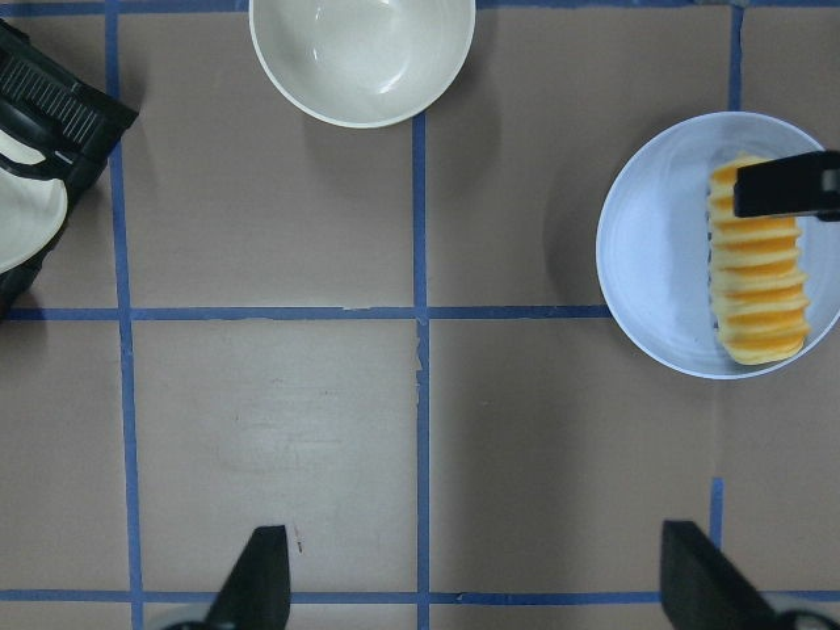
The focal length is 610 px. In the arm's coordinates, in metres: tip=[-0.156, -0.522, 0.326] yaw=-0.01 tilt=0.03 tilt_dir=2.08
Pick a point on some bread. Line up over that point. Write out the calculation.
Bread: at (756, 278)
Going straight down, the gripper lands at: (445, 356)
Error right in the picture ~ 0.222 m
Error up in the picture ~ 0.060 m
Picture right, in the arm's axes = (cos(yaw), sin(yaw)) = (cos(-0.01), sin(-0.01)) = (1.000, -0.010)
Picture up, in the arm's axes = (-sin(yaw), cos(yaw)) = (0.010, 1.000)
Move = error right * picture right + error up * picture up = 0.222 * (1.000, -0.010) + 0.060 * (0.010, 1.000) = (0.223, 0.058) m
Target = tip + move = (-0.156, -0.522) + (0.223, 0.058) = (0.067, -0.464) m
Length of the move = sqrt(0.223**2 + 0.058**2) = 0.230 m
Lined up before moving (within 0.02 m)? 0.230 >= 0.02, so no
